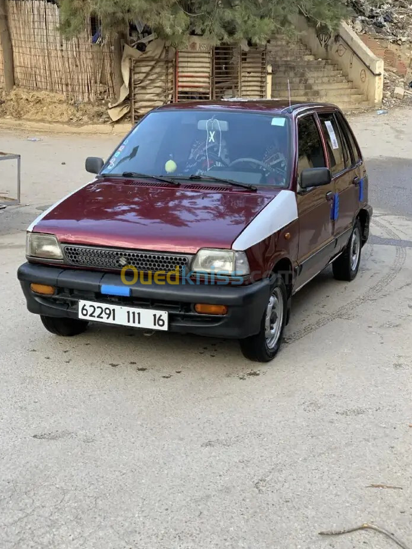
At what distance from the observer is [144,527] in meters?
3.18

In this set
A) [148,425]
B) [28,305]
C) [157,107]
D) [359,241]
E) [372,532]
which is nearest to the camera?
[372,532]

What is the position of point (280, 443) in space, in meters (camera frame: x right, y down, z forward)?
(0.41, 0.92, 4.00)

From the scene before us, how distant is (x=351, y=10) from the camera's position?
1926cm

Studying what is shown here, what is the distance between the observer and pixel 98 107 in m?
18.8

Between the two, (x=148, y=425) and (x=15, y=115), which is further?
(x=15, y=115)

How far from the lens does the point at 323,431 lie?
415cm

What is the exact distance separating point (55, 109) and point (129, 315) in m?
15.3

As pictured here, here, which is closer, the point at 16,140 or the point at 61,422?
the point at 61,422

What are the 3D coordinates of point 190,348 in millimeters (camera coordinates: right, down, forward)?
(-114, 548, 5445)

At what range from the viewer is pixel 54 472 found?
3.63 metres

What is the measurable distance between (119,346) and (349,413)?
1.84 m

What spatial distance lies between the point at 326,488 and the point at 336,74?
20.7 meters

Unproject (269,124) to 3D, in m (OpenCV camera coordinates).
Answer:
(0.51, -1.20, 5.87)

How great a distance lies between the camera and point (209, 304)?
15.2ft

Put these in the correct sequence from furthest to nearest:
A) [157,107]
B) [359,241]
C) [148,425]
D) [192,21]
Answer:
[192,21] → [359,241] → [157,107] → [148,425]

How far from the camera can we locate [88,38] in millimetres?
18096

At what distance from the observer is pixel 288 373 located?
5040 millimetres

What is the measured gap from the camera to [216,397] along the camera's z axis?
4.60 m

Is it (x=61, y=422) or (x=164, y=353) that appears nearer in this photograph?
(x=61, y=422)

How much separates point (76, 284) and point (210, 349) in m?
1.18

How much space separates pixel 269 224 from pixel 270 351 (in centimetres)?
91

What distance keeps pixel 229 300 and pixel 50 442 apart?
1386mm
